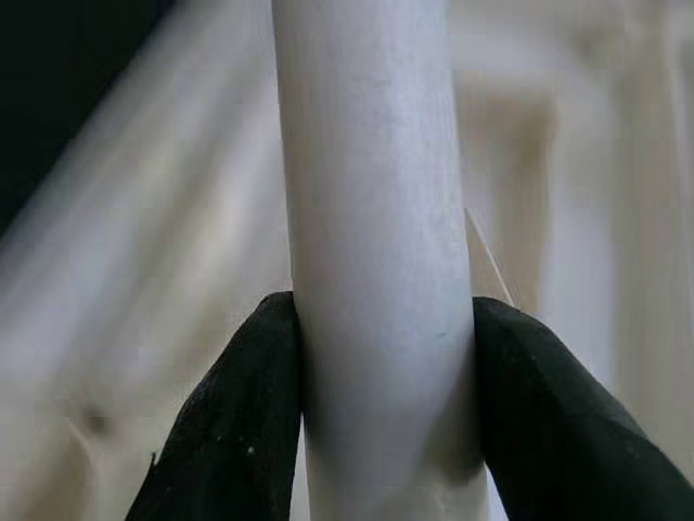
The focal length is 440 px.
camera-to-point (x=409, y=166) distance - 7.5 centimetres
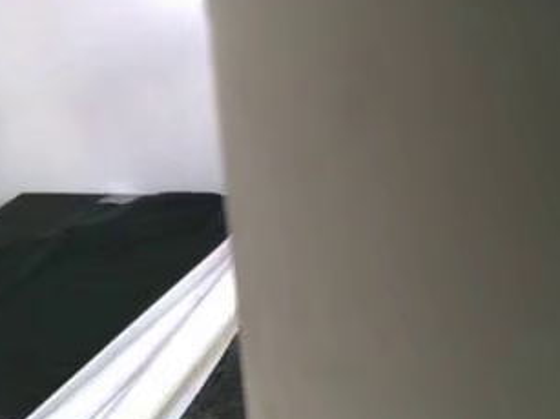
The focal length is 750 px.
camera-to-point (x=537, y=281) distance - 4.5 centimetres
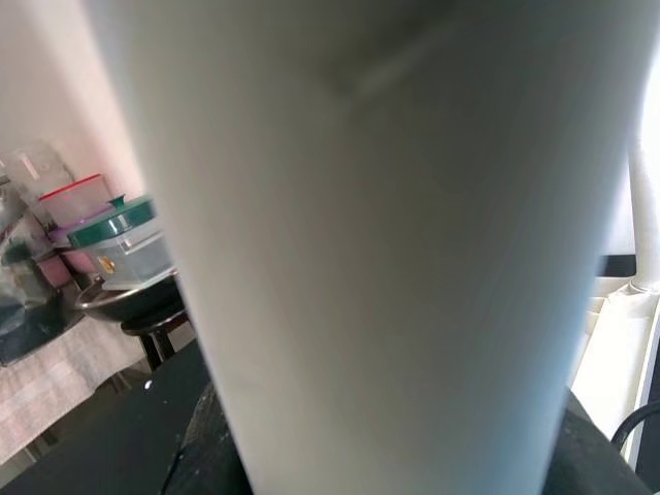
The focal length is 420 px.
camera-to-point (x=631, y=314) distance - 53.5 centimetres
